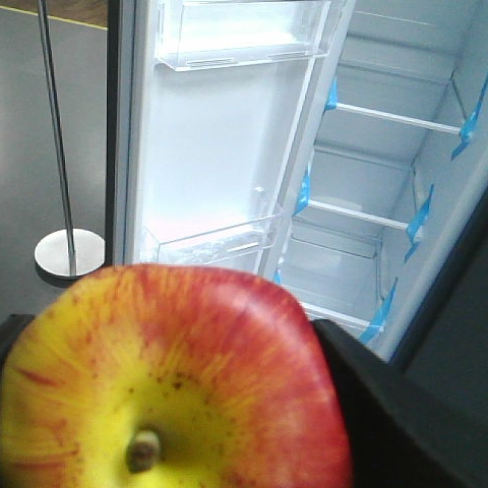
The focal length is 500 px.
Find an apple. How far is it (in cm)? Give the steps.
Location: (163, 376)
Opposite edges: (2, 376), (329, 376)
Apparent size = 329 - 2 = 327 px
Actual size ≈ 5.9 cm
Depth = focal length · actual size / apparent size = 500 · 5.9 / 327 = 9.0 cm
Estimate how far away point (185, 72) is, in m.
0.757
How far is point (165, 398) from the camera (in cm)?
8.9
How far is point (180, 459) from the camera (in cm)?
8.7
